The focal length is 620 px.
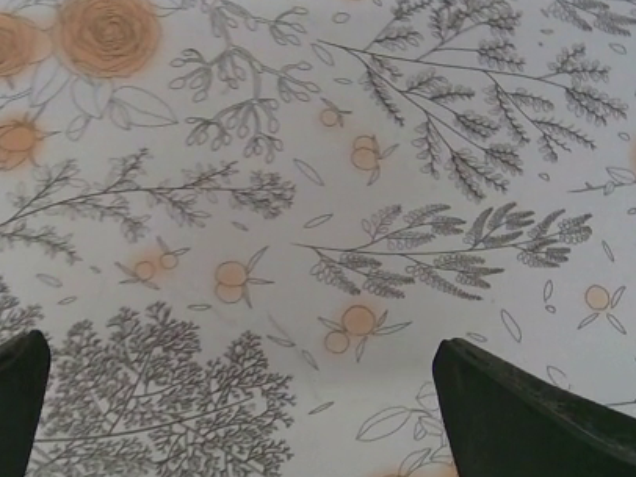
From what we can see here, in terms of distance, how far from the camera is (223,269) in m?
0.216

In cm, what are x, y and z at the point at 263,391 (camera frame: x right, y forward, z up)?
(-1.9, 20.9, -5.3)

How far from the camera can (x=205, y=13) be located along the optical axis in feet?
0.776

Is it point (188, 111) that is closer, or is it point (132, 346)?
point (132, 346)

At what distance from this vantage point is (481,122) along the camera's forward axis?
0.807ft

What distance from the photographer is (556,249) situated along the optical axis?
240mm

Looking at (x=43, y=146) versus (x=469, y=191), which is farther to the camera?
(x=469, y=191)

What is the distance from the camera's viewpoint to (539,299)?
23.4cm

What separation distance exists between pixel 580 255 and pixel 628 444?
165 millimetres

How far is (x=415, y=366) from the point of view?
0.220 metres

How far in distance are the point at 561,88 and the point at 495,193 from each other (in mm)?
53

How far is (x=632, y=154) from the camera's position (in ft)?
0.834

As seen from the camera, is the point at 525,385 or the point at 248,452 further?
the point at 248,452

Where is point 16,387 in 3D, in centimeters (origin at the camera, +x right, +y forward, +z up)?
(-6.3, 12.1, -3.1)

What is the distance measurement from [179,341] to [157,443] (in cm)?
3.5

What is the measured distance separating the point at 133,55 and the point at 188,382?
0.123 m

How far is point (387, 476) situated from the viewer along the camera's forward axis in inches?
8.27

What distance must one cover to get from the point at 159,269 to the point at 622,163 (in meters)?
0.181

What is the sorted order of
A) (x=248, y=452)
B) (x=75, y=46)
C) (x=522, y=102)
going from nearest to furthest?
(x=248, y=452), (x=75, y=46), (x=522, y=102)

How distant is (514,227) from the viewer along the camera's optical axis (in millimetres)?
239

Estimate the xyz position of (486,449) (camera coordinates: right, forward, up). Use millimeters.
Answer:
(32, 120, -41)

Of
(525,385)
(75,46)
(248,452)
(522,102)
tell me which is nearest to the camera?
(525,385)

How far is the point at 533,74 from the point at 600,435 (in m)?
0.194
